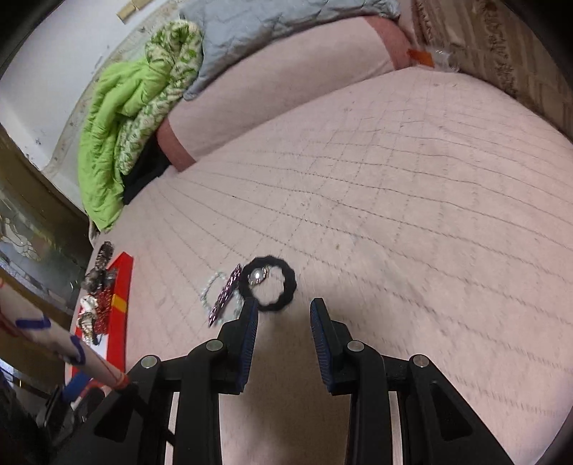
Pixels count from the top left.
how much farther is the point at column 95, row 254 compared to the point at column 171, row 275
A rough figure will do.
approx. 0.34 m

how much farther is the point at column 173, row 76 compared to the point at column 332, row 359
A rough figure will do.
approx. 0.34 m

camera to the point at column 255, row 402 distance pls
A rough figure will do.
approx. 0.14 m

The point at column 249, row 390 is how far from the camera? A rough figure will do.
approx. 0.15 m

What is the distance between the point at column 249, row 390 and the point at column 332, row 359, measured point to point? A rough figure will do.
approx. 0.12 m

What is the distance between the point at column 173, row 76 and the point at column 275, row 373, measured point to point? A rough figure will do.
approx. 0.70 m

